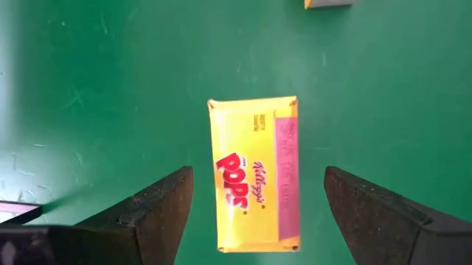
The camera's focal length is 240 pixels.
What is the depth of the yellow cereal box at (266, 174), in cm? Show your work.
True span ≈ 3.8 cm
Opposite edges: (214, 177), (298, 173)
Span in pixels = sqrt((298 - 214)^2 + (177 - 173)^2) = 84 px
Distance = focal length * true span / span in pixels = 240 * 3.8 / 84 = 10.9 cm
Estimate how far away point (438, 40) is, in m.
0.21
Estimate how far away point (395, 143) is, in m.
0.22
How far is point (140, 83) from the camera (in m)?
0.23
